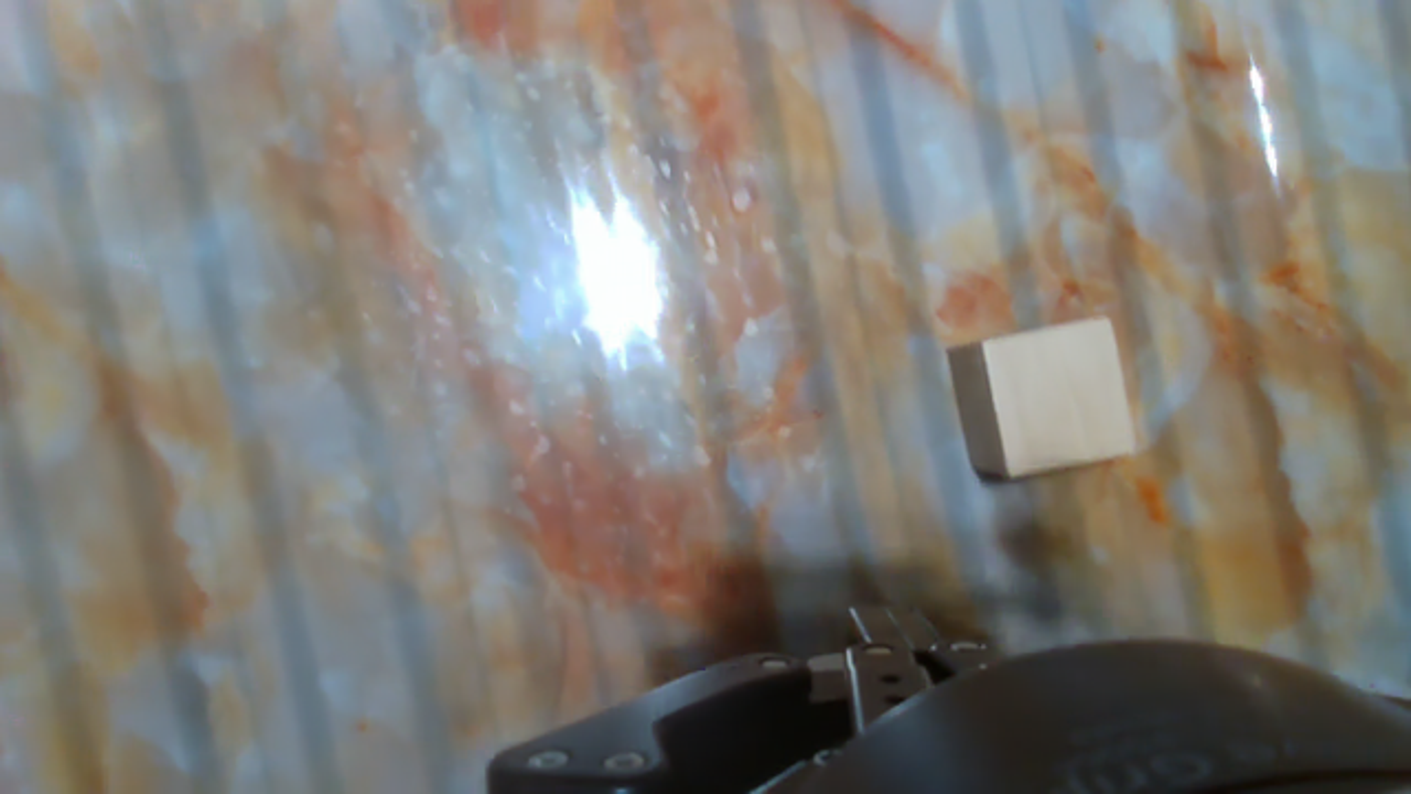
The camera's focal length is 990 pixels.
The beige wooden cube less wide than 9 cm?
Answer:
Yes
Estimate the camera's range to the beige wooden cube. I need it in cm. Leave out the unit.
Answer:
36.5
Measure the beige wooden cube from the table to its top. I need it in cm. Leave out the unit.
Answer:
5.0
